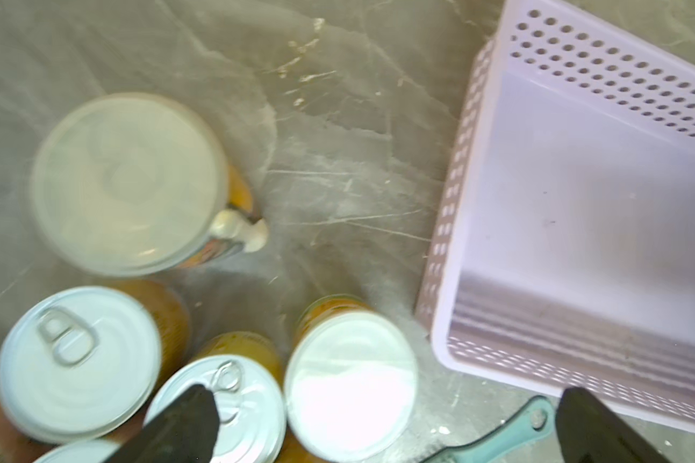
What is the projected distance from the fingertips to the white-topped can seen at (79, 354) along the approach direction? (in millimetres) The white-topped can seen at (79, 354): 77 mm.
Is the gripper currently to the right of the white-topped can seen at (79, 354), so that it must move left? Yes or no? yes
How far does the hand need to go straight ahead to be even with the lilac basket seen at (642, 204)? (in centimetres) 25.8 cm from the fingertips.
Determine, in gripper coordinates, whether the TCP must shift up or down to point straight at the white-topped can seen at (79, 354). Go down.
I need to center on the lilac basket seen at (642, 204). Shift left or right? I'd say right.
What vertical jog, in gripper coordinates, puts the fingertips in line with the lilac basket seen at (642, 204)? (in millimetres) Go 76 mm down.
